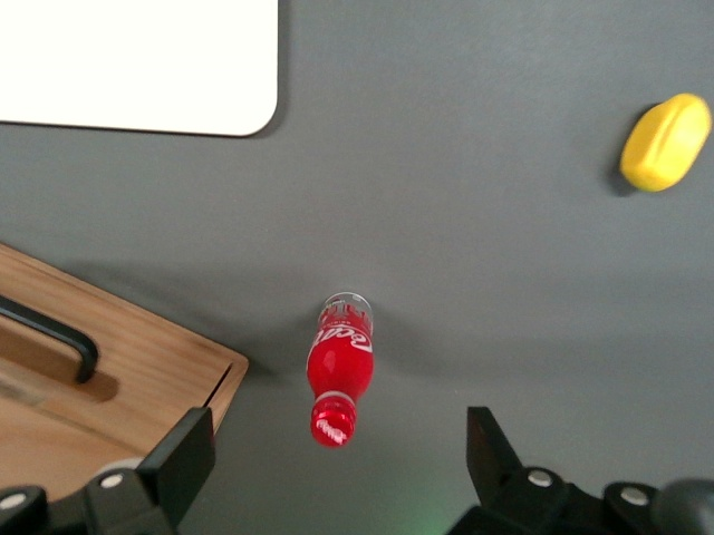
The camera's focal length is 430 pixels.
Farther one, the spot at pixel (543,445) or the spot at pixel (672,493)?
The spot at pixel (543,445)
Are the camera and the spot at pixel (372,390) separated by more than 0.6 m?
Nope
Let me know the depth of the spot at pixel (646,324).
0.437 m
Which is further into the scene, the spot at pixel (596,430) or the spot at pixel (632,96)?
The spot at pixel (596,430)
